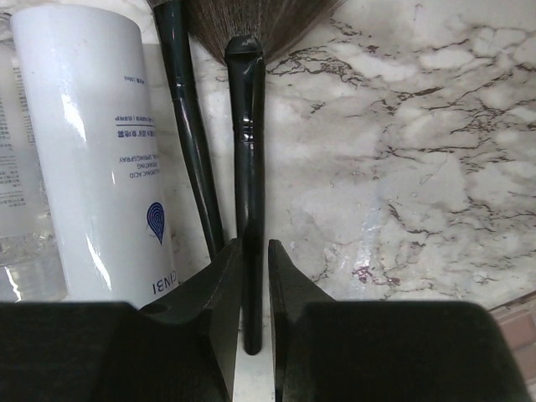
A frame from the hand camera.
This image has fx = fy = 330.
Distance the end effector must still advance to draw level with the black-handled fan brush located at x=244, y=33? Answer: Around 6.5 cm forward.
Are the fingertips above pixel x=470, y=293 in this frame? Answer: Yes.
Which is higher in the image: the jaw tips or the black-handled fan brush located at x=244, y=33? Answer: In the image, the black-handled fan brush located at x=244, y=33 appears higher than the jaw tips.
